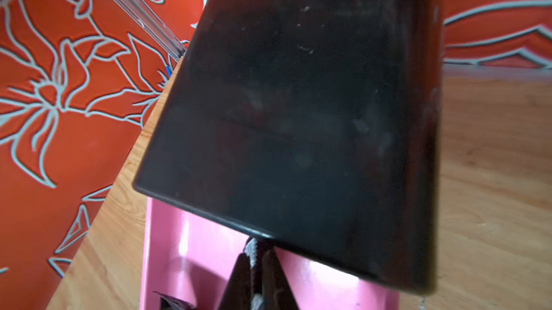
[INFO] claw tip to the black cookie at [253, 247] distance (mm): 7
